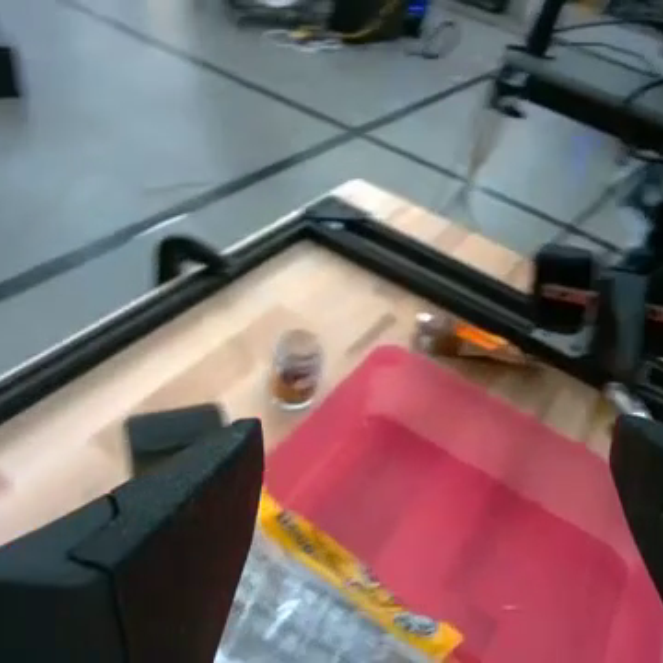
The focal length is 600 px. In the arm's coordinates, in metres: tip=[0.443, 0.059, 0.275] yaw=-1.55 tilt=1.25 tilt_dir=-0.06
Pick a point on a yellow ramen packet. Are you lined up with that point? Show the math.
Yellow ramen packet: pixel (426, 634)
Going straight down, the gripper lands: below the image
Gap right in the image: about 0.050 m
Gap up in the image: about 0.053 m
Image right, in the arm's axes = (cos(yaw), sin(yaw)) = (cos(-1.55), sin(-1.55)) = (0.021, -1.000)
Image up, in the arm's axes = (-sin(yaw), cos(yaw)) = (1.000, 0.021)
Move = gap right * image right + gap up * image up = 0.050 * (0.021, -1.000) + 0.053 * (1.000, 0.021) = (0.054, -0.049) m
Goal = tip + move = (0.443, 0.059) + (0.054, -0.049) = (0.497, 0.010) m
Distance to move = sqrt(0.054^2 + (-0.049)^2) = 0.073 m
Lined up (within 0.02 m)? 0.073 >= 0.02, so no
